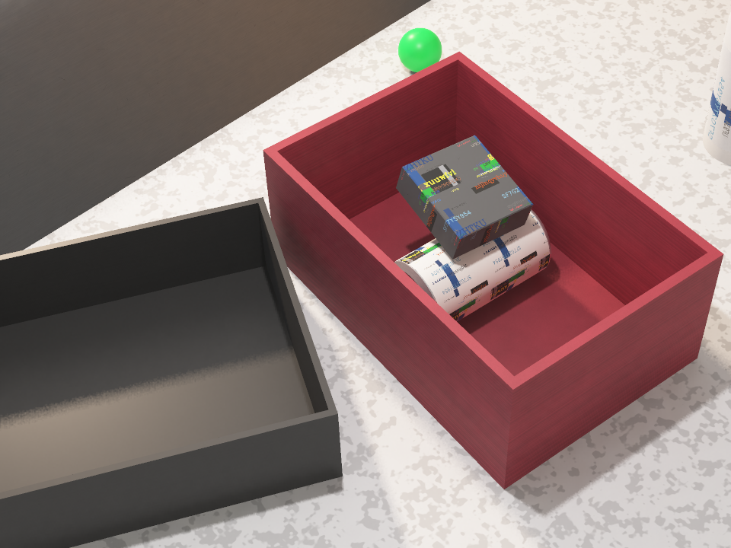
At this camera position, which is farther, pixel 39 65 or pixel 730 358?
pixel 39 65

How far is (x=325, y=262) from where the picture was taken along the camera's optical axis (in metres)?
1.037

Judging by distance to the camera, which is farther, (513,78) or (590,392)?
(513,78)

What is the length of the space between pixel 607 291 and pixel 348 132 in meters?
0.250

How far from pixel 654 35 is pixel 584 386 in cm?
51.1

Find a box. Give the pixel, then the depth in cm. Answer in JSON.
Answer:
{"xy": [464, 196], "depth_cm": 101.6}

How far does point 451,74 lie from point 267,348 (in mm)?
281

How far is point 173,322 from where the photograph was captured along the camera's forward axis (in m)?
1.071

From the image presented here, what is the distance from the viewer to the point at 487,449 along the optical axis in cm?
94.8

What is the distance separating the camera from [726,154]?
1177 mm

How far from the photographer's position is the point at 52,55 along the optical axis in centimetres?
134.7

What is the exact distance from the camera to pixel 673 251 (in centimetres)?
98.1

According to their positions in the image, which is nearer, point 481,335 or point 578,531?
point 578,531

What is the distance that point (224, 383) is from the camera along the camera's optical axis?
3.370 ft

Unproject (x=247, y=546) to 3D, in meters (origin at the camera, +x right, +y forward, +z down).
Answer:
(-0.084, 0.932, 0.193)

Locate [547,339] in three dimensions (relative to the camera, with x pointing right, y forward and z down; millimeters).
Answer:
(146, 1048, 52)

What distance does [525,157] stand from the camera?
1089mm

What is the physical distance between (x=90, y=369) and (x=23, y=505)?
17.6 cm
